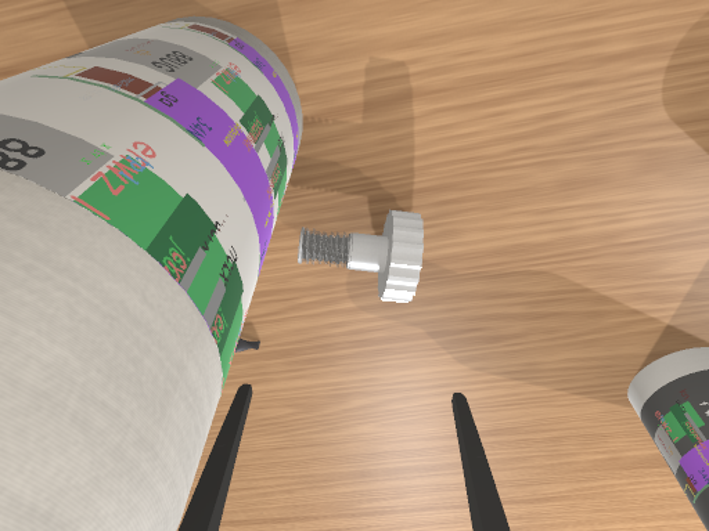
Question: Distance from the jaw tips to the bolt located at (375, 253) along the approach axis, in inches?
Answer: Moving straight along its axis, the tool tip reaches the level of the bolt located at (375, 253) after 2.3 in.

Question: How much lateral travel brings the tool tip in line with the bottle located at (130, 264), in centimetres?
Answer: The left/right gap between the gripper fingers and the bottle located at (130, 264) measures 2.6 cm left.

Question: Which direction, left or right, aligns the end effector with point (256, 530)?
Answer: From the hand's current position, point (256, 530) is to the left.

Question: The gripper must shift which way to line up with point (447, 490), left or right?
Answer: Relative to the gripper, point (447, 490) is on the right.

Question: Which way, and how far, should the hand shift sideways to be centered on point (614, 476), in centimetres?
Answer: The horizontal offset in the image from the tool tip to point (614, 476) is 19.1 cm right.

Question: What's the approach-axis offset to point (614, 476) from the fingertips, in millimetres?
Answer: Counting only the direction the gripper points, point (614, 476) is ahead of the jaw tips by 88 mm.

